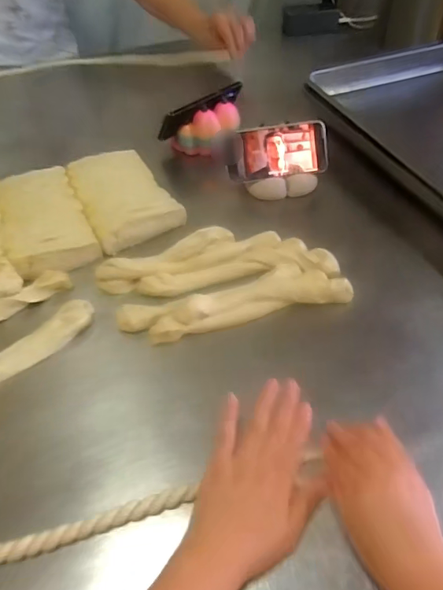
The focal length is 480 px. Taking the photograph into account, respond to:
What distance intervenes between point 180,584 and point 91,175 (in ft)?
1.851

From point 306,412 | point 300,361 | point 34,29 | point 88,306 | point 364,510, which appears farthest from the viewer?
point 34,29

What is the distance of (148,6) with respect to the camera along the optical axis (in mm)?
1141

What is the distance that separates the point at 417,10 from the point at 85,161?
4.824 ft

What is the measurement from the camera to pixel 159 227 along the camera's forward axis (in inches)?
26.74

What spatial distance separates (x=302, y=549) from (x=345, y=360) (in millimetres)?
201

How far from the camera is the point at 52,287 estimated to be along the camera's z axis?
0.613 m

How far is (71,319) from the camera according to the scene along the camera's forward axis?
0.576 metres

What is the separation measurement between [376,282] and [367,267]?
1.10 inches

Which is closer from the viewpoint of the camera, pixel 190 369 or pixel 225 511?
pixel 225 511

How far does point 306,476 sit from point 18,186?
1.865 feet

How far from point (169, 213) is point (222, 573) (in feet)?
1.516

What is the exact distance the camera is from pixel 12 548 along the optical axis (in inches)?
15.78

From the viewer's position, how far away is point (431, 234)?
67.6 cm

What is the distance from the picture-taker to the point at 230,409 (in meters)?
0.446

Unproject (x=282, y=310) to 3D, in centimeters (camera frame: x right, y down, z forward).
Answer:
(7.3, 1.9, 57.6)

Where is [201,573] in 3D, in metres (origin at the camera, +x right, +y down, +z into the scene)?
(-0.015, 0.204, 0.350)

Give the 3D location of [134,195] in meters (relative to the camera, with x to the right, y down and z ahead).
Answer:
(-0.122, -0.140, 0.691)

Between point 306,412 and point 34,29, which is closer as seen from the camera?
point 306,412

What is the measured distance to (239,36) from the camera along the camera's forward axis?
96.6cm

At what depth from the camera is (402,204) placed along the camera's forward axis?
0.730m

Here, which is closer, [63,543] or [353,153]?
[63,543]

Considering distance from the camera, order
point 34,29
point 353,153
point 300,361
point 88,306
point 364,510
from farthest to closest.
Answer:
1. point 34,29
2. point 353,153
3. point 88,306
4. point 300,361
5. point 364,510
